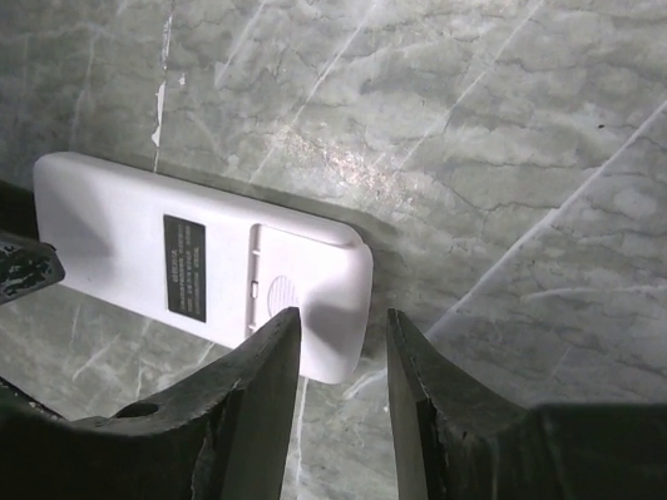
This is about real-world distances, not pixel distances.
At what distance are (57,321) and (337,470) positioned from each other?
0.154 m

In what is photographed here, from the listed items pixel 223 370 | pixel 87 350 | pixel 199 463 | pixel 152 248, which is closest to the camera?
pixel 199 463

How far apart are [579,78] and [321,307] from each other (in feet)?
0.312

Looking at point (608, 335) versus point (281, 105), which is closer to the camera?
point (608, 335)

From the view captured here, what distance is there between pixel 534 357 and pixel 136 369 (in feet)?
0.572

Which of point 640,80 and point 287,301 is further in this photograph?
point 287,301

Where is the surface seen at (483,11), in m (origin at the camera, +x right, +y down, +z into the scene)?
(0.039, -0.061, 0.125)

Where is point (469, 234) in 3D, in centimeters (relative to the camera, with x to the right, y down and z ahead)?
(4.0, -0.4, 14.4)

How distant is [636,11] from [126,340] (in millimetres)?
222

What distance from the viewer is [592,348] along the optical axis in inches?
5.47

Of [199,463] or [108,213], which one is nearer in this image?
[199,463]

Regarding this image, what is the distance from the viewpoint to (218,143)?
0.565ft

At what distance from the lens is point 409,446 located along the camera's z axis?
8.8 centimetres

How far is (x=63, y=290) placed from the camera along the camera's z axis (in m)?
0.234

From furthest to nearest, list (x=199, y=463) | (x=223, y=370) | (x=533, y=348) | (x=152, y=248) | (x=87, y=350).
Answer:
1. (x=87, y=350)
2. (x=152, y=248)
3. (x=533, y=348)
4. (x=223, y=370)
5. (x=199, y=463)

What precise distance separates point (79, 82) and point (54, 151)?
3.4 cm

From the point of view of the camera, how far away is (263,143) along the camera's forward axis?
0.164 m

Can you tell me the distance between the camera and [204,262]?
6.54 inches

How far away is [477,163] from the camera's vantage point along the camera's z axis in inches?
5.41

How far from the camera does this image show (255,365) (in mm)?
99

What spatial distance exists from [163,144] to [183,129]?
0.45 inches

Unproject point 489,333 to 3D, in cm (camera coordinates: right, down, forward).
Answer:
(4.9, 2.6, 15.1)

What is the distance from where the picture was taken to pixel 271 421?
10.9 cm
